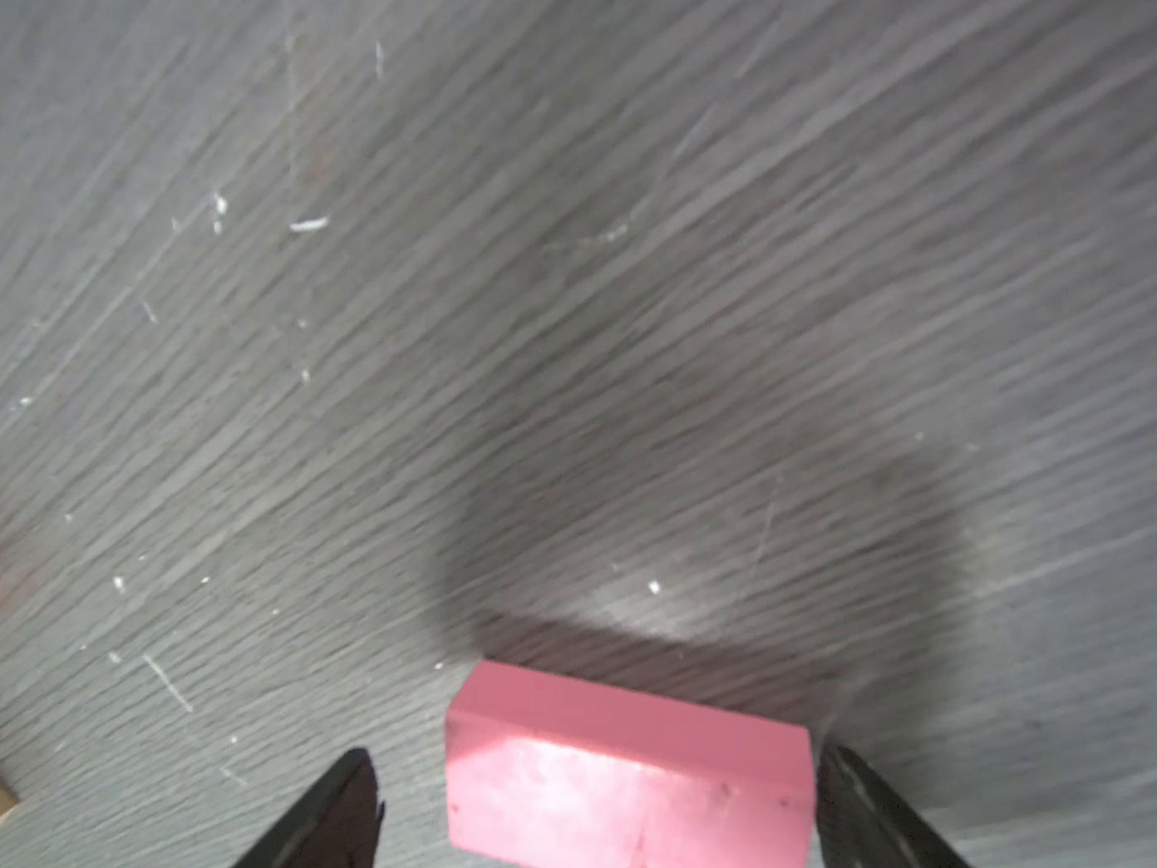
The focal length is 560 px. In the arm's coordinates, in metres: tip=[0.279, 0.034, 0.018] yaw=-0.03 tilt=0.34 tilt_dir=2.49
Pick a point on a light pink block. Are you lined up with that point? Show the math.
Light pink block: at (645, 796)
Where the gripper would land: (612, 773)
Offset right in the image ≈ 0.007 m
Offset up in the image ≈ 0.003 m
Image right, in the arm's axes = (cos(yaw), sin(yaw)) = (cos(-0.03), sin(-0.03)) = (1.000, -0.030)
Image up, in the arm's axes = (-sin(yaw), cos(yaw)) = (0.030, 1.000)
Move = offset right × image right + offset up × image up = 0.007 × (1.000, -0.030) + 0.003 × (0.030, 1.000) = (0.007, 0.003) m
Target = tip + move = (0.279, 0.034) + (0.007, 0.003) = (0.286, 0.037) m
Length of the move = √(0.007² + 0.003²) = 0.008 m
Lined up (within 0.02 m)? 0.008 < 0.02, so yes
